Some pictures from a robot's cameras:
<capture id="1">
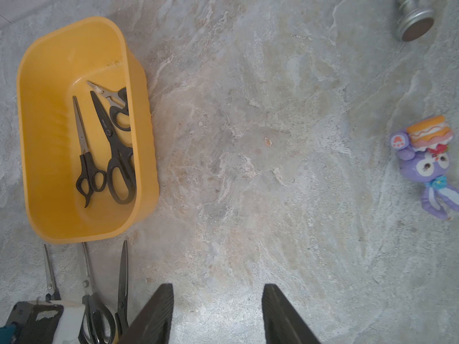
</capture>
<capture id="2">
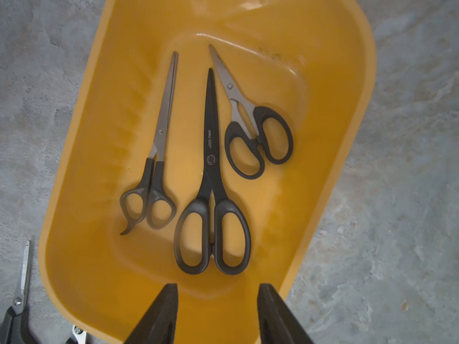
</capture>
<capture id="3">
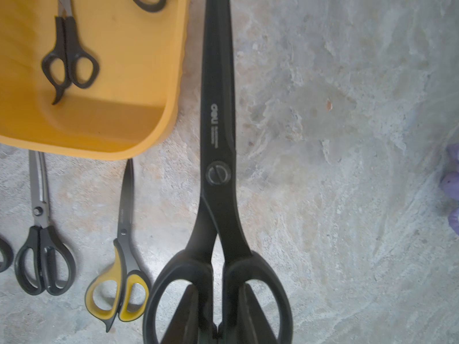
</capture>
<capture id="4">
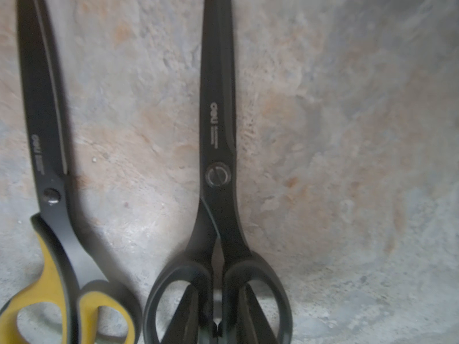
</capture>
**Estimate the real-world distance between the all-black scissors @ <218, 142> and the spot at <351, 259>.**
approximately 8.1 centimeters

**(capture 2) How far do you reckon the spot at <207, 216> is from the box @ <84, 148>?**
approximately 11.1 centimeters

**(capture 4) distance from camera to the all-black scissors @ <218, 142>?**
approximately 7.6 centimeters

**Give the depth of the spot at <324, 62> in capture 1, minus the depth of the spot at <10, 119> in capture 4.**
17.3 centimeters

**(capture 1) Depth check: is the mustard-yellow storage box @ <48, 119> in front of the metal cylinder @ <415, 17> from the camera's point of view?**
no

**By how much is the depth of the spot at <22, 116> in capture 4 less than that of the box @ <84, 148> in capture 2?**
5.4 centimeters

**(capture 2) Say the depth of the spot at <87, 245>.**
approximately 16.5 centimeters

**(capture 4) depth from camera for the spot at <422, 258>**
approximately 9.4 centimeters

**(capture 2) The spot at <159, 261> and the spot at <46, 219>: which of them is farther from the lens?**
the spot at <159, 261>

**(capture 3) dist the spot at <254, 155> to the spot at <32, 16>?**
approximately 25.3 centimeters

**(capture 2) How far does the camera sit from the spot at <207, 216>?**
approximately 18.1 centimeters

